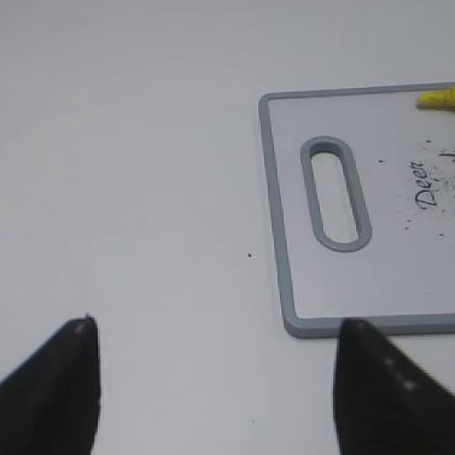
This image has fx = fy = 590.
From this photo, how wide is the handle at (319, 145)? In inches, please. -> Approximately 1.6 inches.
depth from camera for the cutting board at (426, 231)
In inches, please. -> Approximately 15.9 inches.
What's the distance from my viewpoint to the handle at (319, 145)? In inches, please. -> Approximately 18.2 inches.
